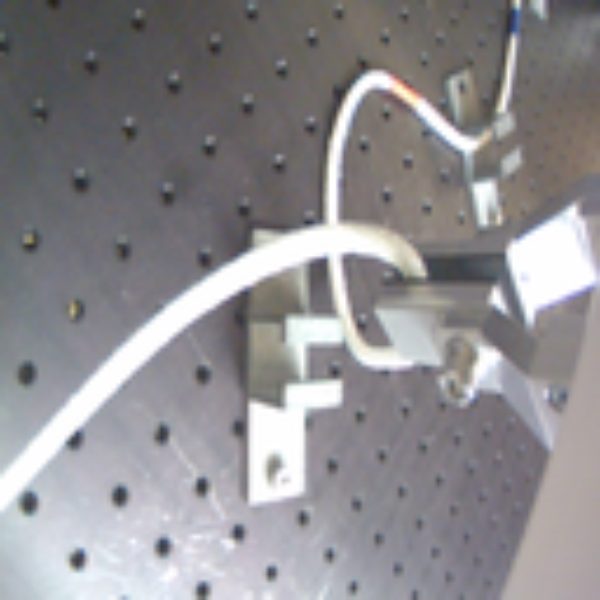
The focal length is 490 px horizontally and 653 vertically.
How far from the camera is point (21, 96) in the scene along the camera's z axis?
5.99 inches

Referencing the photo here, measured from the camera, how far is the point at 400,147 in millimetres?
268

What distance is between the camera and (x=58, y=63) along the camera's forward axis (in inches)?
6.31

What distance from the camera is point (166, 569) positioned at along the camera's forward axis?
0.18 meters

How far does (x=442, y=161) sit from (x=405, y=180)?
0.04 m

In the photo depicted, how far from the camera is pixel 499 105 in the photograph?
335 millimetres

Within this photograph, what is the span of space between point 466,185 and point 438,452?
13.0 cm

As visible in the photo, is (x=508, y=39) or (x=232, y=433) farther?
(x=508, y=39)

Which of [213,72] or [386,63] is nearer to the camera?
[213,72]

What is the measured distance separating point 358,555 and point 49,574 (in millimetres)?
154

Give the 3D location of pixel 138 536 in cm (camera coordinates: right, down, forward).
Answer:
(-6.1, 6.9, 17.5)

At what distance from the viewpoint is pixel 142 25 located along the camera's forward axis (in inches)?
7.18

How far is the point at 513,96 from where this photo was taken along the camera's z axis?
1.159 ft

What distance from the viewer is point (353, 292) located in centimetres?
24.4

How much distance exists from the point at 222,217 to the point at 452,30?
0.672 feet

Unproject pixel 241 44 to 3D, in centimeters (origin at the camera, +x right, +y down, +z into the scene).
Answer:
(-2.4, -8.5, 20.8)

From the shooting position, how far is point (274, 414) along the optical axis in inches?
8.32

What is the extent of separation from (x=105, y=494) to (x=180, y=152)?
0.341 feet

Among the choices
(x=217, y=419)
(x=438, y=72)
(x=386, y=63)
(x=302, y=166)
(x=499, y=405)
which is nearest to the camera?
(x=217, y=419)

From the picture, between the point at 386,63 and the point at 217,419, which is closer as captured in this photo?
the point at 217,419

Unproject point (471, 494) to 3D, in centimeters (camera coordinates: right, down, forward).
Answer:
(11.7, 9.8, 30.5)

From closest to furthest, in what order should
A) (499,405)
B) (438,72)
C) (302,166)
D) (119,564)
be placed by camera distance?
(119,564)
(302,166)
(438,72)
(499,405)

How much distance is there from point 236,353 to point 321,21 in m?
0.13
